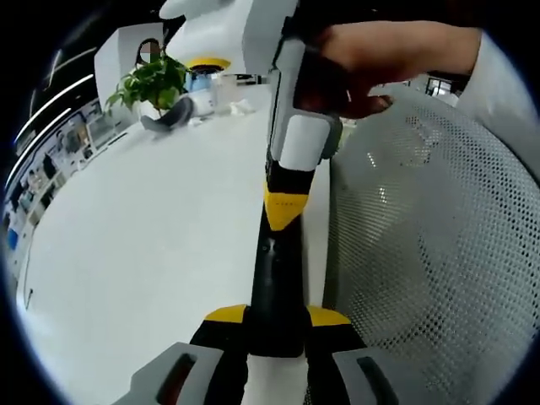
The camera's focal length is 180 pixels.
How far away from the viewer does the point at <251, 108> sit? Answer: 463 millimetres
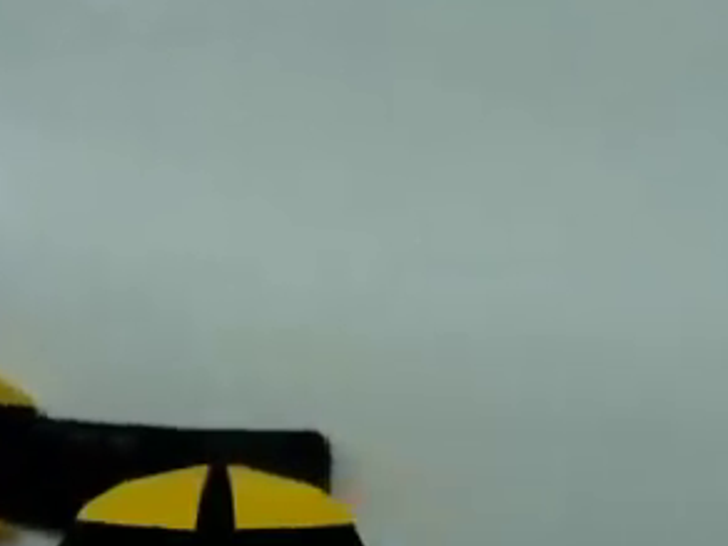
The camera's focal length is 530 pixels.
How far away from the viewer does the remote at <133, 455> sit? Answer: 137 millimetres
